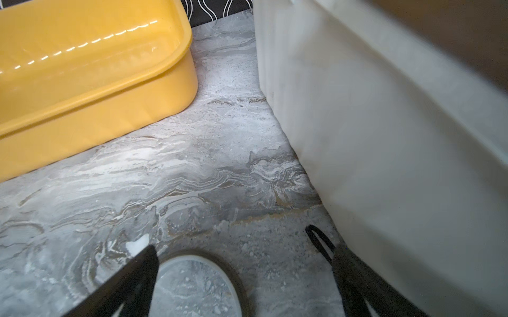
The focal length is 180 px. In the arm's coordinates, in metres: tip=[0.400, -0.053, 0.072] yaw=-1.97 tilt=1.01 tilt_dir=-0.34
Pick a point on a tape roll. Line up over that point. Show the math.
Tape roll: pixel (197, 285)
Going straight down, the gripper lands at: (254, 262)
Offset right in the picture ~ -0.045 m
Offset up in the picture ~ -0.017 m
Picture right, in the arm's axes = (cos(yaw), sin(yaw)) = (cos(-1.97), sin(-1.97)) = (-0.389, -0.921)
Picture up, in the arm's axes = (-sin(yaw), cos(yaw)) = (0.921, -0.389)
Move = offset right * picture right + offset up * picture up = -0.045 * (-0.389, -0.921) + (-0.017) * (0.921, -0.389) = (0.002, 0.048) m
Goal = tip + move = (0.400, -0.053) + (0.002, 0.048) = (0.402, -0.005) m
Length of the move = sqrt(0.002**2 + 0.048**2) = 0.048 m
Lined up to begin with (within 0.02 m)? 0.048 >= 0.02, so no
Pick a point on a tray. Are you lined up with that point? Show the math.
Tray: pixel (82, 69)
Going straight down, the gripper lands at: (254, 262)
Offset right in the picture ~ -0.260 m
Offset up in the picture ~ 0.239 m
Picture right, in the arm's axes = (cos(yaw), sin(yaw)) = (cos(-1.97), sin(-1.97)) = (-0.389, -0.921)
Picture up, in the arm's axes = (-sin(yaw), cos(yaw)) = (0.921, -0.389)
Move = offset right * picture right + offset up * picture up = -0.260 * (-0.389, -0.921) + 0.239 * (0.921, -0.389) = (0.321, 0.146) m
Goal = tip + move = (0.400, -0.053) + (0.321, 0.146) = (0.721, 0.093) m
Length of the move = sqrt(0.321**2 + 0.146**2) = 0.353 m
Lined up (within 0.02 m)? 0.353 >= 0.02, so no
